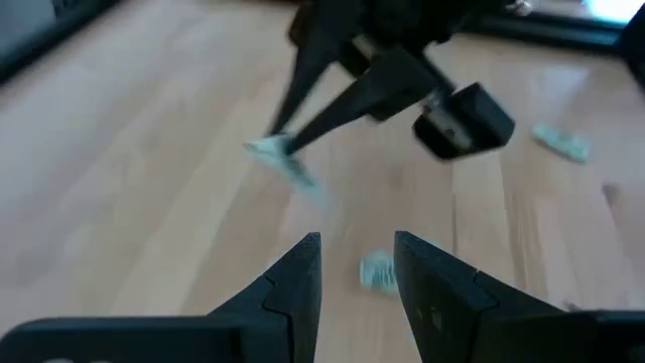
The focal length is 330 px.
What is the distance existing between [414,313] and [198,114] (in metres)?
0.324

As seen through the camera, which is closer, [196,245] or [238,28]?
[196,245]

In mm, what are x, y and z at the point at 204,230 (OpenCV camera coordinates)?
(-98, 36, 264)

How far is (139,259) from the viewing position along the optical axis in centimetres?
24.6

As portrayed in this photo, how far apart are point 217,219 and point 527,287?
0.250 m

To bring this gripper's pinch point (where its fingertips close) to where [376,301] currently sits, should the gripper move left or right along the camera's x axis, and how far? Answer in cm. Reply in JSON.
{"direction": "right", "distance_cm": 2.7}

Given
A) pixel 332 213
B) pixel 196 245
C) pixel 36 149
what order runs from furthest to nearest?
pixel 36 149
pixel 332 213
pixel 196 245

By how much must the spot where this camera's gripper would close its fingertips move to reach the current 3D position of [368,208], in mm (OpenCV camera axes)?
(27, 1, 175)

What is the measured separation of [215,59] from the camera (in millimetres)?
411

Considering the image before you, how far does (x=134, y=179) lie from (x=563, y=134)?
44.1cm

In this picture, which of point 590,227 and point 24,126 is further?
point 24,126

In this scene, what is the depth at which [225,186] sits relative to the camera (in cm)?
29.2

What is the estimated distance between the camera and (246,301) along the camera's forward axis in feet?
0.205

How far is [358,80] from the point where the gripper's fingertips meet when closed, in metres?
0.094

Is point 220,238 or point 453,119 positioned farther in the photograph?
point 220,238

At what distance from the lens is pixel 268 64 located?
410mm

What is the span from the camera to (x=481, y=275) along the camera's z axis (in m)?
0.073

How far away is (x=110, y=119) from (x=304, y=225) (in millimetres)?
240

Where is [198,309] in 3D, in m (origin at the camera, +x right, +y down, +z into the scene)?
(-0.089, 0.086, 0.226)

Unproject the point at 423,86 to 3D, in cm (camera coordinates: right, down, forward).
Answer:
(5.1, -5.1, 16.8)

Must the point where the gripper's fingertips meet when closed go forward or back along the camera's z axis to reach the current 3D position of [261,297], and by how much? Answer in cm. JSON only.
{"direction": "back", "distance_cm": 4.6}

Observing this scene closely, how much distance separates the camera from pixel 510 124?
18.2 centimetres

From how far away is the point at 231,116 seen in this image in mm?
348

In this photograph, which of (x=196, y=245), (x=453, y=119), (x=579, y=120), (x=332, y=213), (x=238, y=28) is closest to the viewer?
(x=453, y=119)

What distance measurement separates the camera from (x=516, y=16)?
1.602 ft

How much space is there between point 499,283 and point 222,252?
0.722ft

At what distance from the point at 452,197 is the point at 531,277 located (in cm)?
8.8
